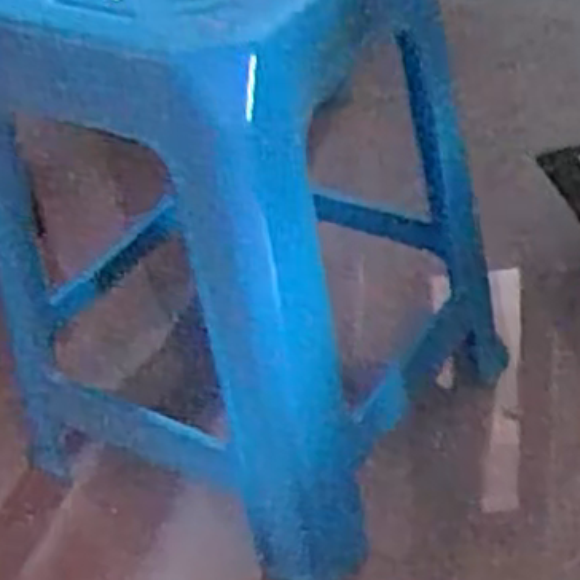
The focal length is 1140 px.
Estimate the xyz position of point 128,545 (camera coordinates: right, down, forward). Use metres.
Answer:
(-0.150, 0.237, 1.051)

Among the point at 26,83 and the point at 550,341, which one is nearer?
the point at 26,83

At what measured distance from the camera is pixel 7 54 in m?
0.844

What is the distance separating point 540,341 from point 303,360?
30.9 cm

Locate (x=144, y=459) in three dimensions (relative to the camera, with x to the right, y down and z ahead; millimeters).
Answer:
(-132, 154, 1033)

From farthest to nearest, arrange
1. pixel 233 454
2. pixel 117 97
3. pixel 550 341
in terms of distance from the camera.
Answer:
1. pixel 550 341
2. pixel 233 454
3. pixel 117 97

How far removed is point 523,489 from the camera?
3.390ft

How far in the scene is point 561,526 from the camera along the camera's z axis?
3.296 feet

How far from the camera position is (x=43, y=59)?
0.842 m

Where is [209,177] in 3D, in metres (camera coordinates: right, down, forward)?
(-0.061, -0.085, 0.872)

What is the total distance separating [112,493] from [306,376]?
0.228 m

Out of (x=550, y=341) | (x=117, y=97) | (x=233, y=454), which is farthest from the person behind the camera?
(x=550, y=341)

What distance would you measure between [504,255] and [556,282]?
0.250 ft

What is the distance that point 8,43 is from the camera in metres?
0.840

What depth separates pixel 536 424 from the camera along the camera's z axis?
1069 millimetres

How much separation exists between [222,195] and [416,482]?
358mm

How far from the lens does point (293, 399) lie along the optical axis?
3.199 ft

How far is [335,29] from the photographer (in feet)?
2.921

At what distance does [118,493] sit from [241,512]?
4.84 inches

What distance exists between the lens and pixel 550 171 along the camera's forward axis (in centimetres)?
126.2

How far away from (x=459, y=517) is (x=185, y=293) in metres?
0.396

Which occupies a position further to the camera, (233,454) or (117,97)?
(233,454)
